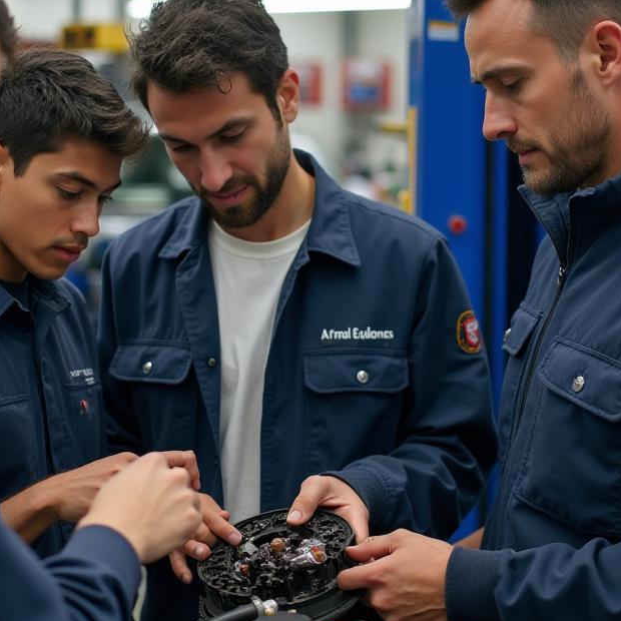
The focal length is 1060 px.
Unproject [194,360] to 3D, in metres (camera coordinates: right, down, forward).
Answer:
(-0.20, 0.08, 1.79)

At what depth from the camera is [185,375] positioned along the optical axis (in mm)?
1789

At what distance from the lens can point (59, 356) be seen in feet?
5.48

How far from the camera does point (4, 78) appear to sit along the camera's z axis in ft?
5.34

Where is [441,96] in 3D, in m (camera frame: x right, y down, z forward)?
(0.29, -0.48, 2.39)

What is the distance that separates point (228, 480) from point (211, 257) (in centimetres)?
39

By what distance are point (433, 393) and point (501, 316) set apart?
65 cm

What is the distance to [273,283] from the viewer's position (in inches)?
72.6

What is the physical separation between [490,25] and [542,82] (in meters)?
0.12

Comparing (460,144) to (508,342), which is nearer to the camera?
(508,342)

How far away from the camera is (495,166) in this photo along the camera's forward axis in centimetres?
241

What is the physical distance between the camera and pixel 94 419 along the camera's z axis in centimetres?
172

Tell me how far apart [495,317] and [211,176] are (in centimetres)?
94

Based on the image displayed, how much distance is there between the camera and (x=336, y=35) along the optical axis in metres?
15.6

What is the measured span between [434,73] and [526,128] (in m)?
1.00

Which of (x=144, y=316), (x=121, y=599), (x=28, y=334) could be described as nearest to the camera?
(x=121, y=599)

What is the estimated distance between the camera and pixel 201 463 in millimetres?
1803

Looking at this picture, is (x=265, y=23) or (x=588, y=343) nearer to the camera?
(x=588, y=343)

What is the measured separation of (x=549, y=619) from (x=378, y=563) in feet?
0.72

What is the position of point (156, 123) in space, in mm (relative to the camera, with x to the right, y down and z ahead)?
(-257, -312, 1755)

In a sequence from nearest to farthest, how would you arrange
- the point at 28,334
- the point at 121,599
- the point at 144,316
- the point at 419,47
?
the point at 121,599 < the point at 28,334 < the point at 144,316 < the point at 419,47

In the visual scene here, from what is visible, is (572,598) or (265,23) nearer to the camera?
(572,598)

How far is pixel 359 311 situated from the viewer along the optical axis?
1.80 m
